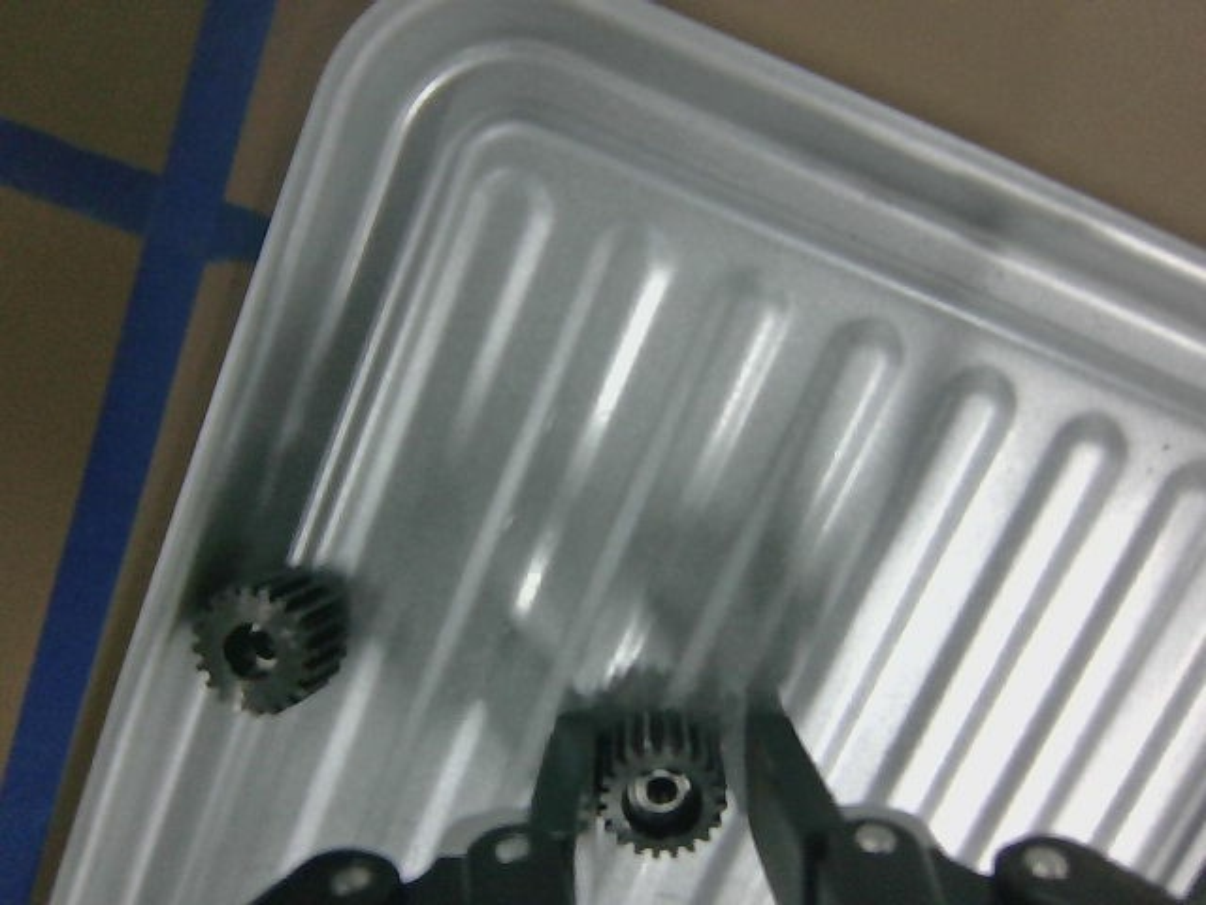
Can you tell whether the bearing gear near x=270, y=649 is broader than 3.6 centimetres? No.
